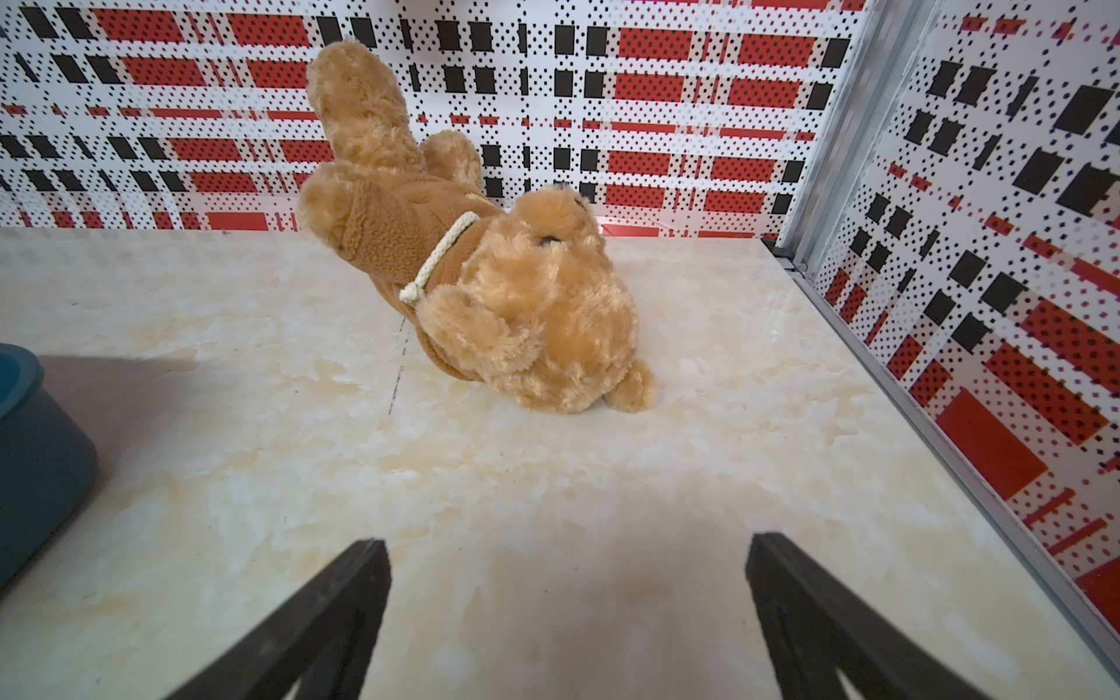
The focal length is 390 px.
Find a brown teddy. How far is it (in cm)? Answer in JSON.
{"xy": [511, 295], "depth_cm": 19.1}
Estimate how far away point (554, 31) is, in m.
0.374
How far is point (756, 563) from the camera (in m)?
0.095
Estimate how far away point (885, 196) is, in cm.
36.9
